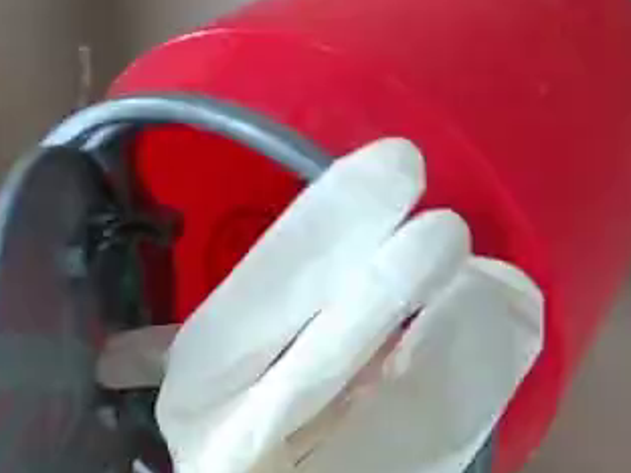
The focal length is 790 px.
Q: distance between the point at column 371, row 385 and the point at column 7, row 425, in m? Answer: ~0.080 meters
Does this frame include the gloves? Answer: Yes
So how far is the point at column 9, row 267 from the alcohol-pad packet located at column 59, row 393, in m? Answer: I'd need a view that shows the alcohol-pad packet, and this one doesn't.
